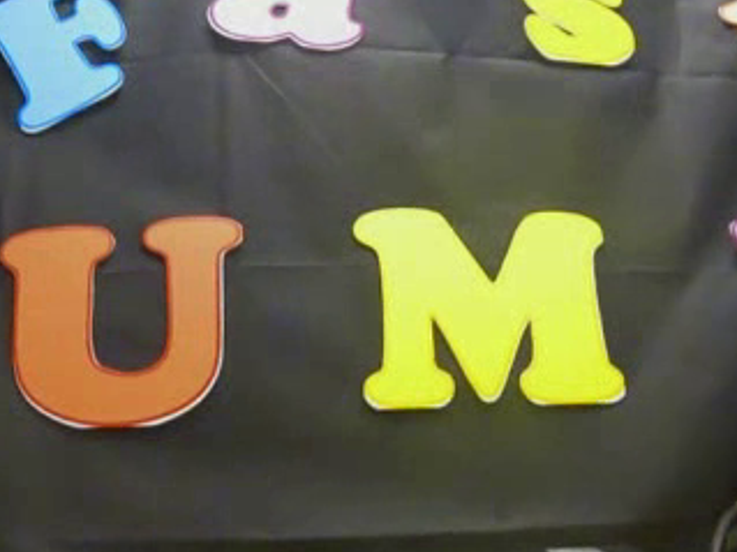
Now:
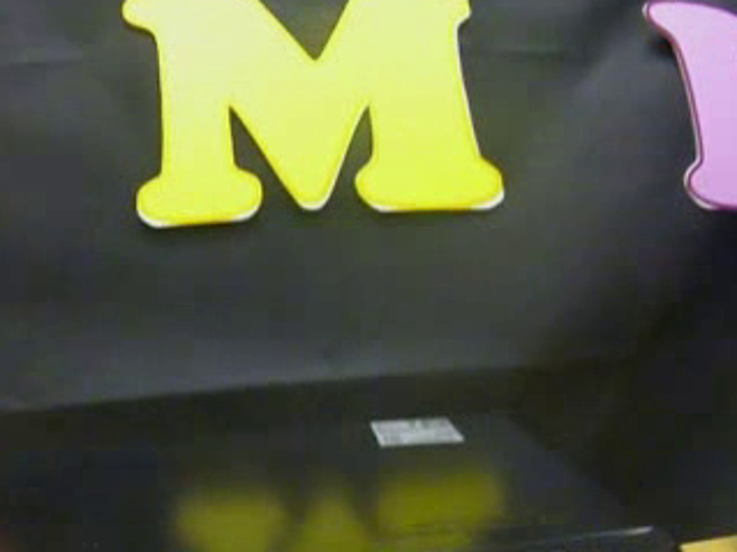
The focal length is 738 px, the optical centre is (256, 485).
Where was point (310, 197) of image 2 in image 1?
[488, 392]
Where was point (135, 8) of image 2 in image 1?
[362, 228]
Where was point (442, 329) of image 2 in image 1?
[580, 490]
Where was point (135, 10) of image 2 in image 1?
[362, 230]
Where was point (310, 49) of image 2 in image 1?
[489, 272]
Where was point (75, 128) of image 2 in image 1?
[319, 324]
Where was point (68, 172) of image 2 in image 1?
[314, 359]
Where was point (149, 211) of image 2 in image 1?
[372, 396]
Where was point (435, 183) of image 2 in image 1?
[576, 383]
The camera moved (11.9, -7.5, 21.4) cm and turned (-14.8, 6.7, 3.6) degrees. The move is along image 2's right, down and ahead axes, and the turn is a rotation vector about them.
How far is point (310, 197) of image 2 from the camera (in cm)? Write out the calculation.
Same point in image 1: (488, 392)
Lens distortion: too large to triangulate
Depth by eye ≈ 58.3 cm
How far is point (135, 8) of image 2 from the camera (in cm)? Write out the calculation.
Same point in image 1: (362, 228)
Lens distortion: too large to triangulate
Depth by eye ≈ 52.0 cm
